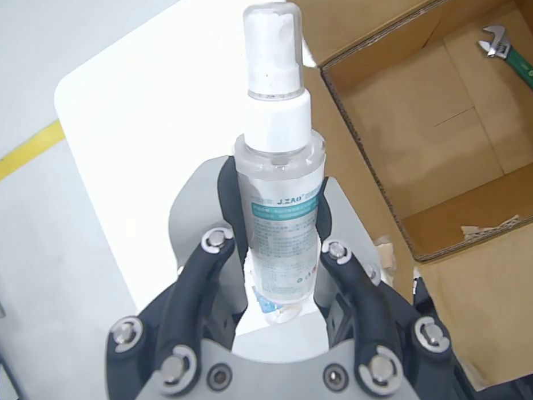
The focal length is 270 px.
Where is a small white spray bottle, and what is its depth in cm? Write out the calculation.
Position in the image: (279, 153)
Endpoints: (235, 159), (324, 147)
Size in the image = sqrt((324 - 235)**2 + (159 - 147)**2) = 90 px
Actual size ~ 3.7 cm
Depth = focal length * actual size / size in the image = 270 * 3.7 / 90 = 11.1 cm
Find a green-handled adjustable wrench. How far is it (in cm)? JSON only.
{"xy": [500, 46], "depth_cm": 37.9}
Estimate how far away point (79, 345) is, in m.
1.315
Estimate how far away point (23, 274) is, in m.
1.370
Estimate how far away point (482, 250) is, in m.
0.261
